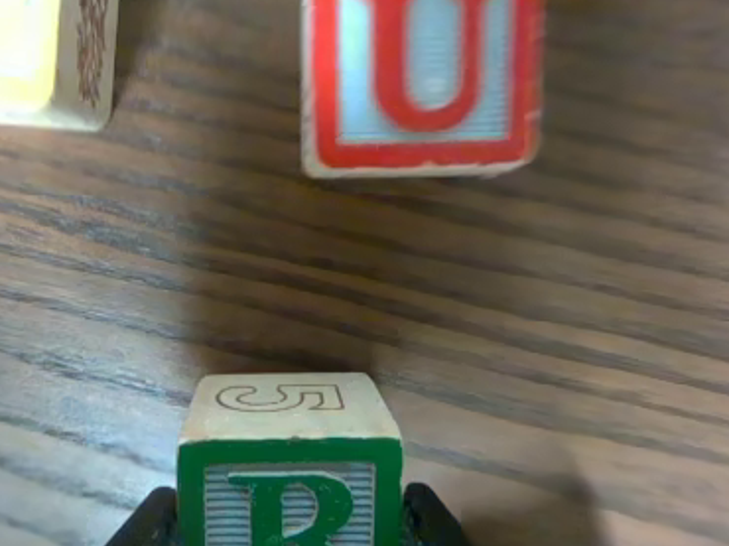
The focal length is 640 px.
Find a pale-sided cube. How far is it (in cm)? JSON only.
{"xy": [292, 448], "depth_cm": 8.2}
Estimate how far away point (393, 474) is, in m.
0.082
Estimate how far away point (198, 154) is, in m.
0.115
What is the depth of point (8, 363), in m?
0.121
